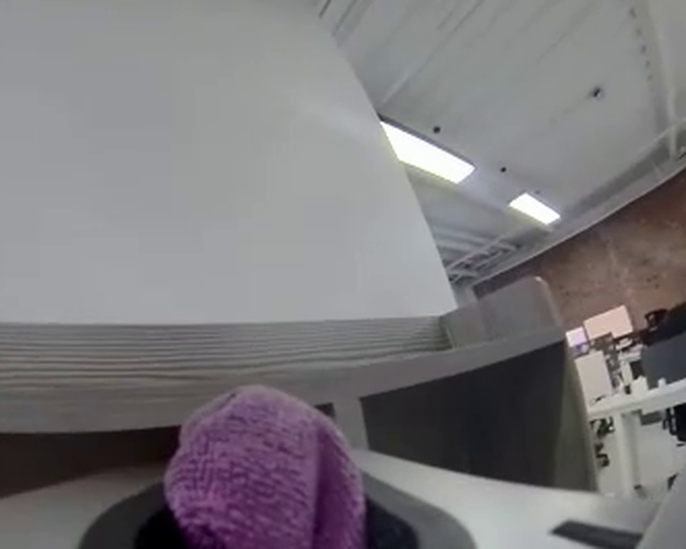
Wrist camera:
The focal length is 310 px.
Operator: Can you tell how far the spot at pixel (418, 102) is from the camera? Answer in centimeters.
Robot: Around 212.1cm.
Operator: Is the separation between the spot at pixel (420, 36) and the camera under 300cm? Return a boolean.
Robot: True
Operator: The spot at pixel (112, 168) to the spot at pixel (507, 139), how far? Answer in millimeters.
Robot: I get 3273mm.
